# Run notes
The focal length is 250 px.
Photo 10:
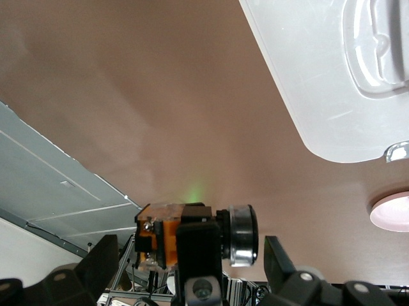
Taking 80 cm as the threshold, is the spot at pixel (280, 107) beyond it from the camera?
no
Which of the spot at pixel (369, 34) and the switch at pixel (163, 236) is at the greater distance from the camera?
the spot at pixel (369, 34)
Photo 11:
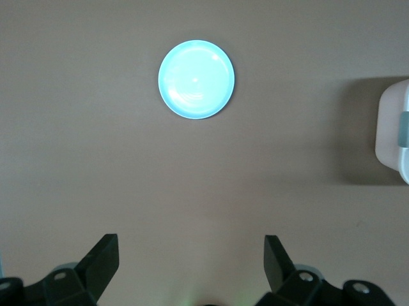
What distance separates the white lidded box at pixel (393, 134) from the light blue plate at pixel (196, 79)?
44.4 cm
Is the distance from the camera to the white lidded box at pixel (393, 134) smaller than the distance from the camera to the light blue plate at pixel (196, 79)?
yes
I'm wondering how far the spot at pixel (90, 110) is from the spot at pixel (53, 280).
62.7 cm
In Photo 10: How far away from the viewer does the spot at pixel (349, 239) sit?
81.3 cm
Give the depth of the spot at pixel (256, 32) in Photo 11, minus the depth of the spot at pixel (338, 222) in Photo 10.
-16.6 cm
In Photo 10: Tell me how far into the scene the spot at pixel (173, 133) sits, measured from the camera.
58.0 cm
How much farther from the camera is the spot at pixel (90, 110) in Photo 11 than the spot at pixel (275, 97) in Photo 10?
19.8 cm
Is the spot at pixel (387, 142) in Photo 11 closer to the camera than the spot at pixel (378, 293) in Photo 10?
no
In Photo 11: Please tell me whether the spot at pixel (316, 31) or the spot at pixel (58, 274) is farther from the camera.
the spot at pixel (316, 31)
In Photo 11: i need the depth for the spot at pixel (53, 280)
10.3 cm
